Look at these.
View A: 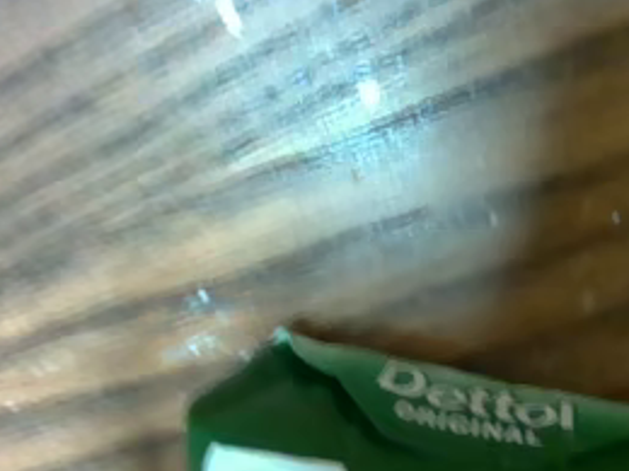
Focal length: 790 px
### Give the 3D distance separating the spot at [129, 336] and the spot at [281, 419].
About 2.8 centimetres apart.

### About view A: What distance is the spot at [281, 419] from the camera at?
Its depth is about 7.9 centimetres.

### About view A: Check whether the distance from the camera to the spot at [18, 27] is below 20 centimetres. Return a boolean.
True

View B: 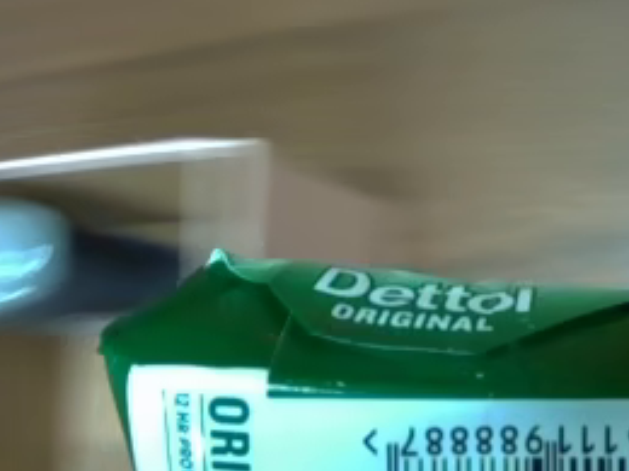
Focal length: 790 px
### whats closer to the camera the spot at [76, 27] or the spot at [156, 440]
The spot at [156, 440], it seems.

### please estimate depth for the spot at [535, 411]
5.7 centimetres.

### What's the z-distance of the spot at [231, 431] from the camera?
Around 6.4 centimetres.

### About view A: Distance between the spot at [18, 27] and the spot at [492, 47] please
Looks like 5.1 centimetres.

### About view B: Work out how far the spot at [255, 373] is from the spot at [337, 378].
Roughly 0.7 centimetres.

